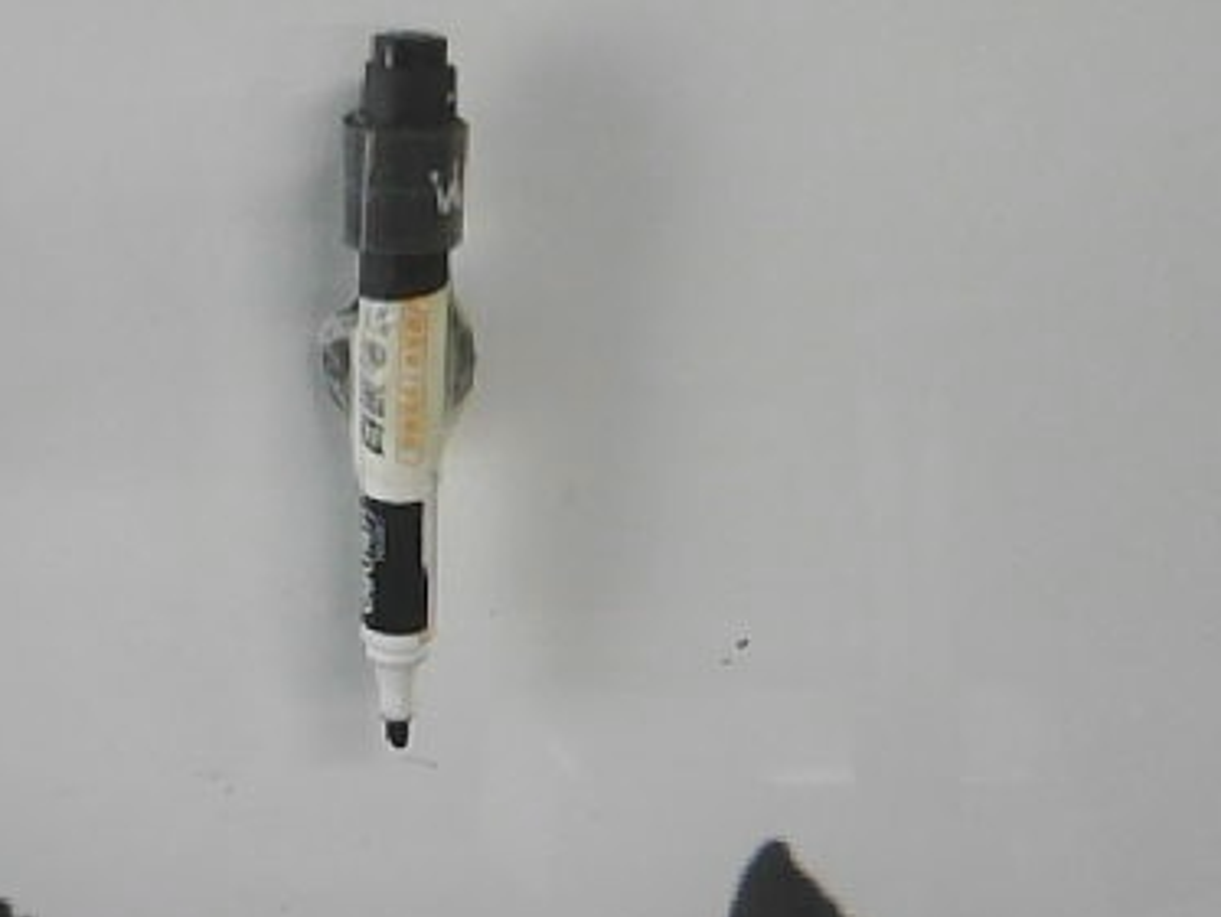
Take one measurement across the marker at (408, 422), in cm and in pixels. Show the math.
Actual size ≈ 13.2 cm
Edges: (402, 33), (413, 715)
Size in the image = √((413 - 402)² + (715 - 33)²) = 682 px
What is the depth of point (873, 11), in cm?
28.2
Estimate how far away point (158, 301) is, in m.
0.304
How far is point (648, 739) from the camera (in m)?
0.358
